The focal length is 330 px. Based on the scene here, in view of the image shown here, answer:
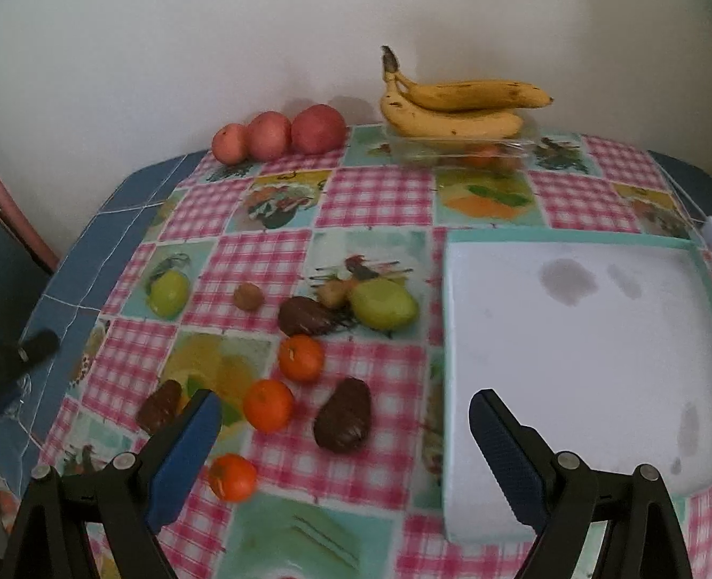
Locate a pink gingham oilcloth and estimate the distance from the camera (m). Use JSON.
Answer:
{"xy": [372, 192], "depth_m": 0.344}

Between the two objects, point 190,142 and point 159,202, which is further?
point 190,142

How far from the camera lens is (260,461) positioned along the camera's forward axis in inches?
7.98

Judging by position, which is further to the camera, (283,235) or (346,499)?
(283,235)

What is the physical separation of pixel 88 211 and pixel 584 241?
46.29 inches

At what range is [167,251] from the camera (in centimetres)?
37.0

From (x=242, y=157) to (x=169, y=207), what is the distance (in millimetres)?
137

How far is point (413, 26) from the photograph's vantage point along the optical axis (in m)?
0.33

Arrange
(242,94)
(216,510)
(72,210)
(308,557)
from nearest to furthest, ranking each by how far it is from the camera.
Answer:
(308,557) → (216,510) → (242,94) → (72,210)

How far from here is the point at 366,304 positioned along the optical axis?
0.23m

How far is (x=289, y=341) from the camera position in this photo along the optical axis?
0.23 m

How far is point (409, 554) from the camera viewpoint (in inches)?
5.89

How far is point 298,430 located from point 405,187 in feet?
0.86

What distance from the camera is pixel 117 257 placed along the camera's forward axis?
398mm

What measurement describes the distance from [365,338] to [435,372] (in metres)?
0.06

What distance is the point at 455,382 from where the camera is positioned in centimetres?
21.1

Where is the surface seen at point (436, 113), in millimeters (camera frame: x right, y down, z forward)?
(92, -199, 324)

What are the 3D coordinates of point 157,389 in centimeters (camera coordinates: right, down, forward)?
(-16.8, 8.4, 23.2)
